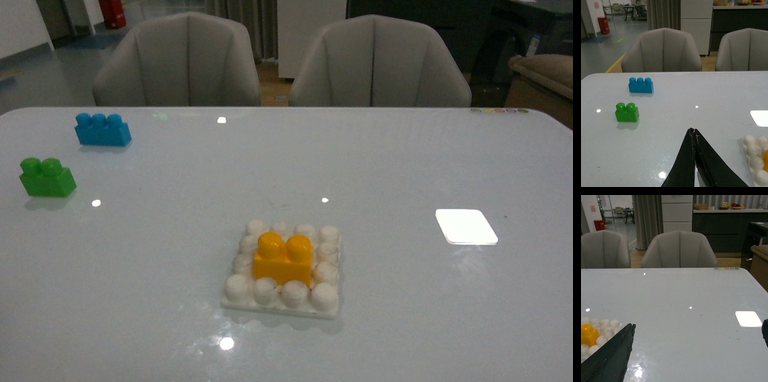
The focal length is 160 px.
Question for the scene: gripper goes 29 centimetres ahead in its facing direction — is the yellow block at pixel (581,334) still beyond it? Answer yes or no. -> no
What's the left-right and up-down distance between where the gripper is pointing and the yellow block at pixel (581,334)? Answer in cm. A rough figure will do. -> 25 centimetres left / 21 centimetres down
